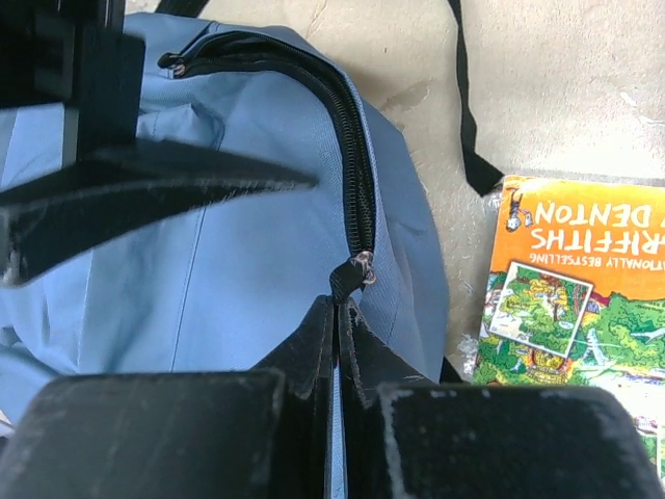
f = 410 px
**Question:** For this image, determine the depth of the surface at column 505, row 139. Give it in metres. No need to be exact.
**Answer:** Somewhere near 0.23 m.

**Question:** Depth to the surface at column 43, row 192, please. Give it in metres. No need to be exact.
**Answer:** 0.10 m.

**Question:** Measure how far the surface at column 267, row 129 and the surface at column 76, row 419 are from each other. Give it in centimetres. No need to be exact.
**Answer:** Around 20 cm.

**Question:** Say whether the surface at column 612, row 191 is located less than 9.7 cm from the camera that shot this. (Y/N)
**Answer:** N.

